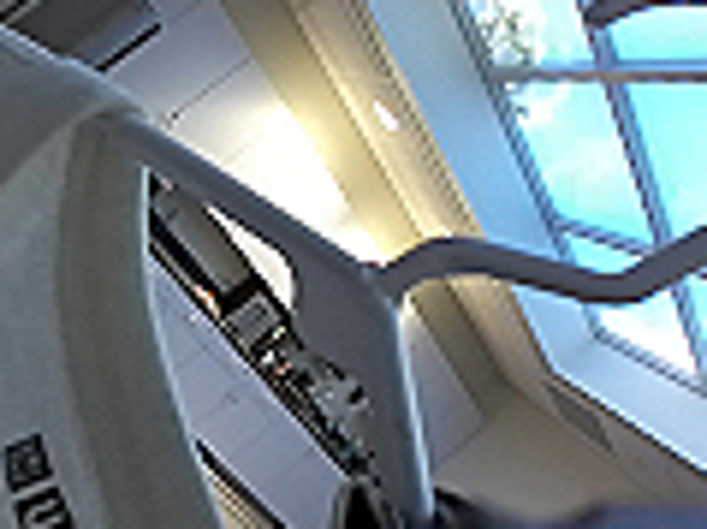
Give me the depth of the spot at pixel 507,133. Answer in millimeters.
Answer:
Its depth is about 3961 mm.
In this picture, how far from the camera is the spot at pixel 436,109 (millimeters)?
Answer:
Around 3713 mm.
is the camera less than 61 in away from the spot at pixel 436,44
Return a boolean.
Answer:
False
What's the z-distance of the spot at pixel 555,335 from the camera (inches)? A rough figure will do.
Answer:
Approximately 173 in.
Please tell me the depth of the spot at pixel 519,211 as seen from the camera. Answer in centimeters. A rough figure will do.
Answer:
That's 413 cm.
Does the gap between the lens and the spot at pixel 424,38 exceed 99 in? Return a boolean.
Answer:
True
